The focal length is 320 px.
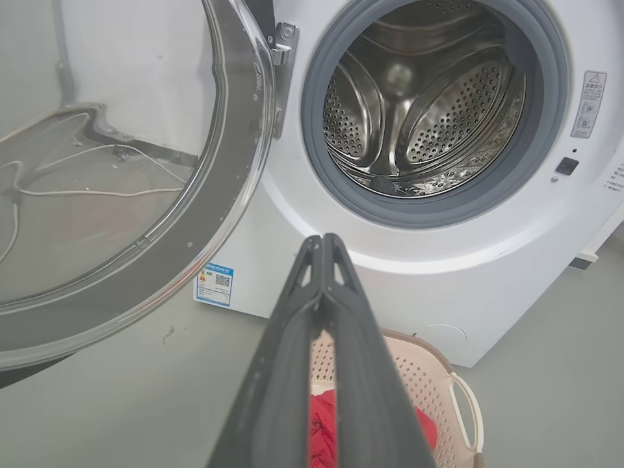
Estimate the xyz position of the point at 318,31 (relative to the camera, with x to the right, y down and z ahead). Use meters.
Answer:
(0.008, -0.249, 0.383)

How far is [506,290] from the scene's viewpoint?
0.543 m

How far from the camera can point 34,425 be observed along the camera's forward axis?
18.91 inches

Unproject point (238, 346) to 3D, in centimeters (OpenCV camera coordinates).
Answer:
(-14.7, 22.3, 65.0)

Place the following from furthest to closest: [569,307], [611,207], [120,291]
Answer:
[569,307] → [611,207] → [120,291]

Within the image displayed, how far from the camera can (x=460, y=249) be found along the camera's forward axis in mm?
525

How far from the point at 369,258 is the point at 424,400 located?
10.52 inches

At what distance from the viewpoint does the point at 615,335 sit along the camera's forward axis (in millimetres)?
903

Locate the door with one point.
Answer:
(59, 195)

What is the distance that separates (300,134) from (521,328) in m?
0.808

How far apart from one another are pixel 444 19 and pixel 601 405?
941 millimetres

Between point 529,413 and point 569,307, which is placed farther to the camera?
point 569,307

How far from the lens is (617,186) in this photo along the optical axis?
0.407 m

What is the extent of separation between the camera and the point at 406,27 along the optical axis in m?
0.645

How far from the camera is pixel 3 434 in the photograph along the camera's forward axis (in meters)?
0.463

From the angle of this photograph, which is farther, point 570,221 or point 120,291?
point 570,221

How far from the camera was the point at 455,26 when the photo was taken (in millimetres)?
613

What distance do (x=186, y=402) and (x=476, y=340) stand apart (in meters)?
0.552
